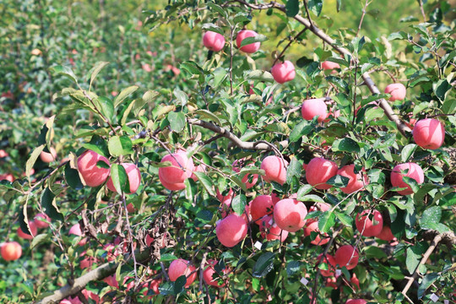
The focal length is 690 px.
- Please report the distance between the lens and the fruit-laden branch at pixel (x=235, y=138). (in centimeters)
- That's 170.4 cm.
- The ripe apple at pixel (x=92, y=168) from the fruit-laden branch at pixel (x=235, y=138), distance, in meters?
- Around 0.373 m, point to point.
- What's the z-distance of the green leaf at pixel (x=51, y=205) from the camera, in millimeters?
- Around 1564 mm.
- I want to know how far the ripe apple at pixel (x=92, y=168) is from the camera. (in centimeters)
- That's 151.5 cm.
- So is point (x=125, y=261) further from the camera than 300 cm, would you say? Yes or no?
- No.
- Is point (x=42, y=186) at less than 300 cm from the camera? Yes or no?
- Yes.
